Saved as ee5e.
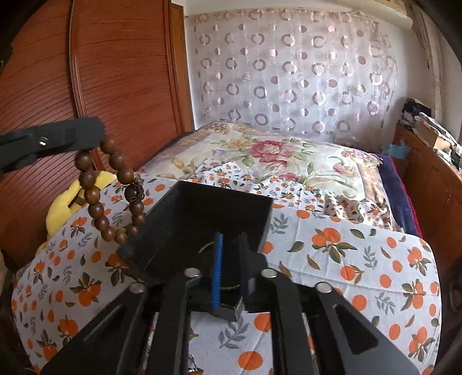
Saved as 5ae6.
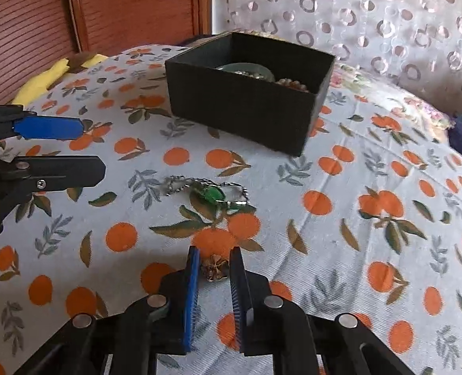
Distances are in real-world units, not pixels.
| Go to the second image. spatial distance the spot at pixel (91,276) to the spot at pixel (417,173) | 28.2 cm |
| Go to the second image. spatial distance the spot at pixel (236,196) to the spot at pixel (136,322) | 10.8 cm |
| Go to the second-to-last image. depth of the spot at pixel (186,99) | 192.4 cm |
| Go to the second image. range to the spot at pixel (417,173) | 18.7 cm |
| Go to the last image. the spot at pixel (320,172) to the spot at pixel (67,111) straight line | 28.3 cm |
